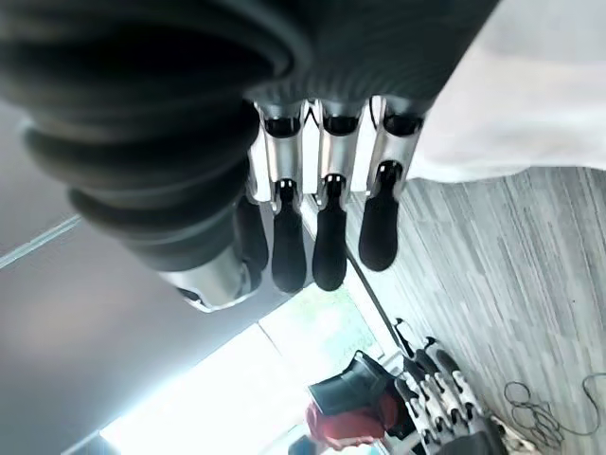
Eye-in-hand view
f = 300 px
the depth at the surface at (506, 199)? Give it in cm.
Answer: 88 centimetres
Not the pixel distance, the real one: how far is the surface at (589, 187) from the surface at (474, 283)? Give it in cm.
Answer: 61 centimetres
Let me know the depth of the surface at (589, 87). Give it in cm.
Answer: 14 centimetres
